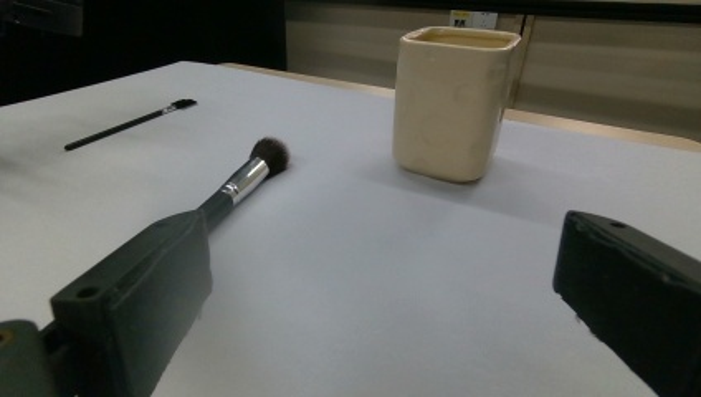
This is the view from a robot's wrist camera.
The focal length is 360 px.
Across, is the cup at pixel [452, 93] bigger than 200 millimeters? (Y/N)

N

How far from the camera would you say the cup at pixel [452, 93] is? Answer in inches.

10.3 inches

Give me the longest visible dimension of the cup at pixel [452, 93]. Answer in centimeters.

13.2 centimeters

